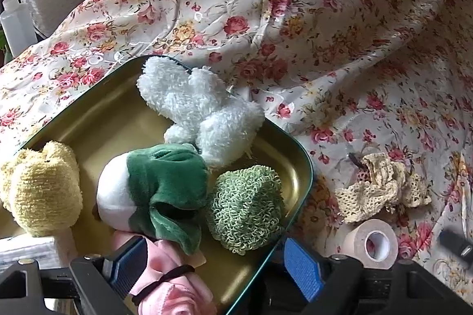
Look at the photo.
Prompt: To pan the camera from the tape roll toward the green scrubber, which way should it not turn, left or right?
Response: Right.

Prompt: If the robot kept only the right half of the image, would the part of the floral cloth near (383, 69) still be visible?
Response: Yes.

Prompt: Which way, rightward or leftward in the camera's view, must the tape roll be slid to knock into the white fluffy toy?
Response: Leftward.

Prompt: Measuring distance in pixels from the image's bottom edge, which of the tape roll or the white fluffy toy is closer?
Response: The tape roll.

